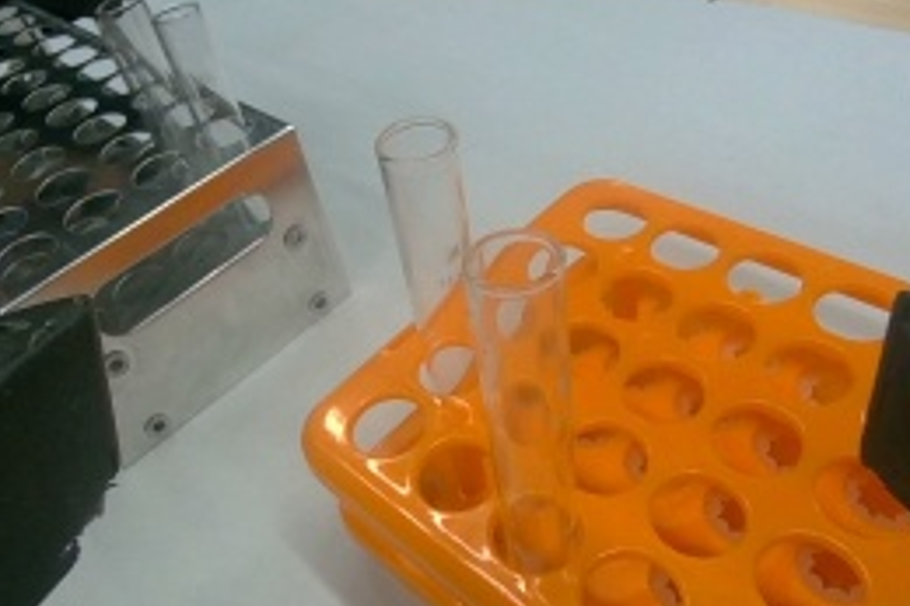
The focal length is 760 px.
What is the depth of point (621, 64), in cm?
36.4
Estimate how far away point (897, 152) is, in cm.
28.4
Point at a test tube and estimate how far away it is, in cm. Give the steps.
Pixel: (512, 260)
Edge pixels: (486, 404), (570, 400)
Apparent size = √((570 - 486)² + (404 - 400)²) = 84 px
Actual size ≈ 1.4 cm
Distance = focal length · actual size / apparent size = 760 · 1.4 / 84 = 12.7 cm
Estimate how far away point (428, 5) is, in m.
0.455
